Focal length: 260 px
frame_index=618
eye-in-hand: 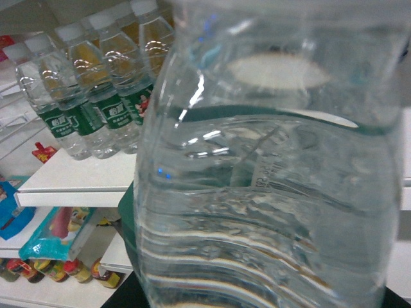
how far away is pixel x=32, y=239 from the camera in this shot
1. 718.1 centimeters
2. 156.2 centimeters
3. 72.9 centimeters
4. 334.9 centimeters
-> 3.
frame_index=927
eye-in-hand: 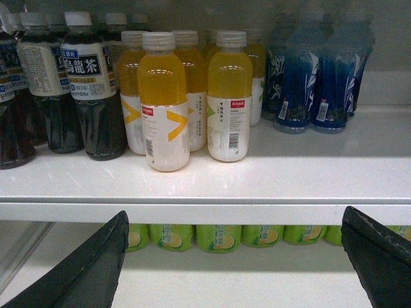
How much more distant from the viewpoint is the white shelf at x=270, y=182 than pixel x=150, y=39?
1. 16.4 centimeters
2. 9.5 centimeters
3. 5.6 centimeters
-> 3.
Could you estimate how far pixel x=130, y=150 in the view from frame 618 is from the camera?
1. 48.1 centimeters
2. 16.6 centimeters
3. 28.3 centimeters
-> 1.
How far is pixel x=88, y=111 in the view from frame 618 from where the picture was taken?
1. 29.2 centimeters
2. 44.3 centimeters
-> 2.
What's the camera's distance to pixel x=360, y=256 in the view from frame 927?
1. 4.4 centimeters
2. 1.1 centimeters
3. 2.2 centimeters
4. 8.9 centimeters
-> 4.
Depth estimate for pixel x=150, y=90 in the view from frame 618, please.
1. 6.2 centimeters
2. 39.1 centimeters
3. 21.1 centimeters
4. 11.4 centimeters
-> 2.
